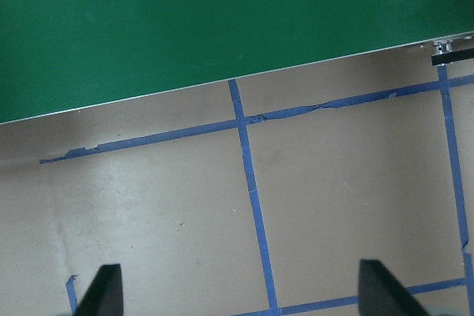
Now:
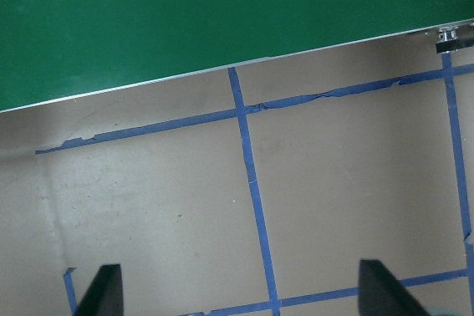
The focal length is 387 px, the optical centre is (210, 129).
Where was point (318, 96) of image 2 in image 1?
[317, 107]
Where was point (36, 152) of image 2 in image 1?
[40, 162]
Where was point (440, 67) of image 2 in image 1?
[436, 79]
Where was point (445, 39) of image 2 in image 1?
[441, 52]
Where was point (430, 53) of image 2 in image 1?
[425, 66]
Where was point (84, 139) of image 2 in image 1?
[87, 149]
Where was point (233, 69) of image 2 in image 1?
[233, 81]
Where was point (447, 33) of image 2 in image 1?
[442, 46]
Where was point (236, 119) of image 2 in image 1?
[236, 129]
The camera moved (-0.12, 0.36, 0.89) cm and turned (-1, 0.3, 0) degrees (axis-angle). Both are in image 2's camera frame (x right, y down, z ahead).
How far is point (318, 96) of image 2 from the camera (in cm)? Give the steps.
In image 1: (317, 107)
Lens distortion: small
Without the rotation = (317, 107) rotated by (1, -0.3, 0) degrees = (315, 100)
Disparity in y = 100 - 96 = 4 px, too small to triangulate
Depth by eye ~ 44.7 cm
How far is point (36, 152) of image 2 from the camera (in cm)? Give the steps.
In image 1: (40, 162)
Lens distortion: small
Without the rotation = (40, 162) rotated by (1, -0.3, 0) degrees = (38, 155)
Disparity in y = 155 - 152 = 3 px, too small to triangulate
Depth by eye ~ 46.6 cm
